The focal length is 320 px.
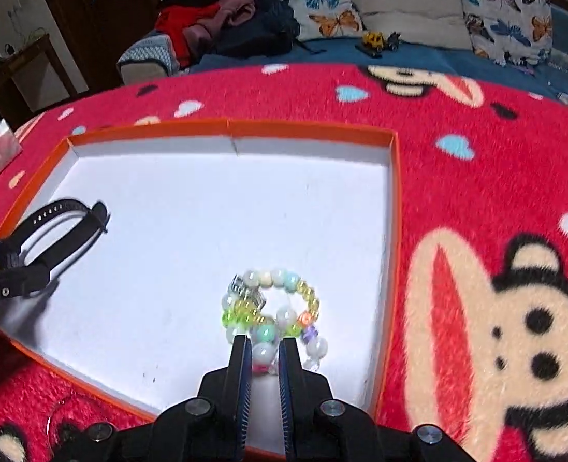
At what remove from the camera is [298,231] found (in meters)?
0.19

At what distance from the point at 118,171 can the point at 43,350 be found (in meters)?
0.16

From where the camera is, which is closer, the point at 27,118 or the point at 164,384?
the point at 164,384

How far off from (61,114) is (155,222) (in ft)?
1.24

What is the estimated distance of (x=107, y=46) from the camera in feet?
6.24

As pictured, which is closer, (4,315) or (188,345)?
(188,345)

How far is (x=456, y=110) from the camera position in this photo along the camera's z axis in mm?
253

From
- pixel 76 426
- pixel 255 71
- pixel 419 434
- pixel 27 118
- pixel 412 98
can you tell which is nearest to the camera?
pixel 419 434

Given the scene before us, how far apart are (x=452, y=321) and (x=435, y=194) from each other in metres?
0.09

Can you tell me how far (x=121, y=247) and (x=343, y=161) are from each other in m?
0.16

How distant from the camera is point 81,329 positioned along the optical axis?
6.40 inches

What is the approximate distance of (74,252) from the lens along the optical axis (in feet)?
0.62

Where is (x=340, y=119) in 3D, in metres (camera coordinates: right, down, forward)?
(0.048, -0.095, 0.255)

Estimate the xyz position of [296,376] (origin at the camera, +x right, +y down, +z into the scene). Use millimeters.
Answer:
(4, 42, 86)

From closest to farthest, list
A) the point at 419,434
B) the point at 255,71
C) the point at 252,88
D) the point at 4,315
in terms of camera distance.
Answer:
the point at 419,434 < the point at 4,315 < the point at 252,88 < the point at 255,71

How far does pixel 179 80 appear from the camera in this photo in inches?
14.27

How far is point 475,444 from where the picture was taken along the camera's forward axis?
0.10 meters

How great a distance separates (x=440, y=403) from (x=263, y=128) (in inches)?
7.88

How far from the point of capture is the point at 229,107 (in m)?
0.29

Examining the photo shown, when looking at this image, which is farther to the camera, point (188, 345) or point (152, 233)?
point (152, 233)

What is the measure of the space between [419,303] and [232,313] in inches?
3.85

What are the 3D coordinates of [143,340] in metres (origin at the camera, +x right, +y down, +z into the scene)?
(-0.077, 0.060, 0.156)

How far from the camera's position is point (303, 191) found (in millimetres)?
206
